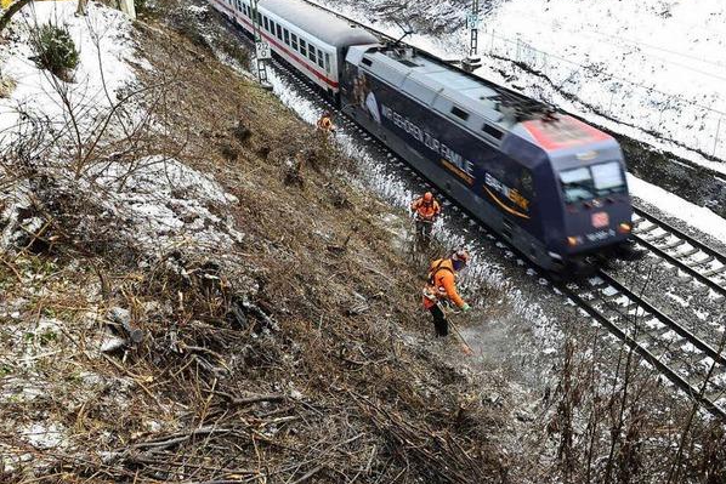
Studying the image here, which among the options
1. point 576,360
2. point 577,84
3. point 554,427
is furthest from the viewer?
point 577,84

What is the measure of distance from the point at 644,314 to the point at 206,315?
25.3ft

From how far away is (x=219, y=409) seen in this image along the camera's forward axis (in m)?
5.47

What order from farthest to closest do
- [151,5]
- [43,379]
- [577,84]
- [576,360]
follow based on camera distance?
[151,5] → [577,84] → [576,360] → [43,379]

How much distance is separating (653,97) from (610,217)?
10.0 metres

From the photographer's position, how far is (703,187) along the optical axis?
15.6 metres

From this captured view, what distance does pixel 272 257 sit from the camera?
8.55 meters

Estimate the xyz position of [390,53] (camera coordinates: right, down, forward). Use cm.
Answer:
(80, -548, 1735)

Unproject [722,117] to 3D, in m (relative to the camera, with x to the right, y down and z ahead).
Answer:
(10.29, -3.58, 16.98)

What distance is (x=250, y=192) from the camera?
11.2 m

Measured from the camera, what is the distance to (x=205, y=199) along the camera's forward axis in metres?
9.37

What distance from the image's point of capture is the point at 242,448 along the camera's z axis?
517 centimetres

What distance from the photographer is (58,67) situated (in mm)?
12069

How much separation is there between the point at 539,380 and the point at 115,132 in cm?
859

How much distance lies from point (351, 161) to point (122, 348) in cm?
1235

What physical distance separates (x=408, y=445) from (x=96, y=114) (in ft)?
29.7

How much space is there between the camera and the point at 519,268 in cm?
1214

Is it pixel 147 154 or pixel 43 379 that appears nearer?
pixel 43 379

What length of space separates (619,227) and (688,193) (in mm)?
6176

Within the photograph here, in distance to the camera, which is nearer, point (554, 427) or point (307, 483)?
point (307, 483)

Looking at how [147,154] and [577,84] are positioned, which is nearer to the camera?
[147,154]

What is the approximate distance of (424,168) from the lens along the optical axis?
1541 centimetres

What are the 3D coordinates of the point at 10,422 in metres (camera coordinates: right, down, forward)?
(-2.71, 1.39, 4.60)
